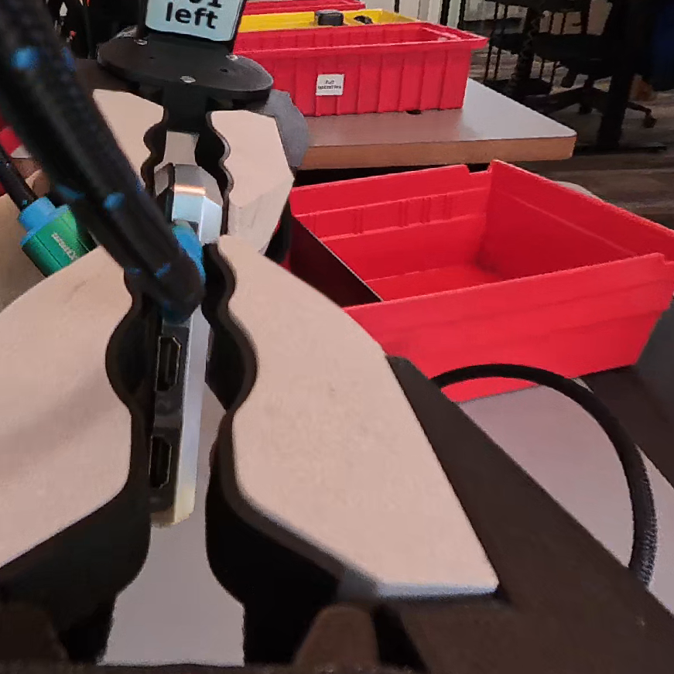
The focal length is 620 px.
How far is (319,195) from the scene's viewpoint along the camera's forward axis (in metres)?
0.56

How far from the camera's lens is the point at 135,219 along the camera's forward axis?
7.3 cm

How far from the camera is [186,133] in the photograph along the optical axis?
23.9 centimetres

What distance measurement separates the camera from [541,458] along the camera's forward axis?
17.47 inches

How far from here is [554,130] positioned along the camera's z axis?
0.90 m

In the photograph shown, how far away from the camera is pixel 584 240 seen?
56.4 cm

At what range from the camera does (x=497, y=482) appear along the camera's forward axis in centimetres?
8.4
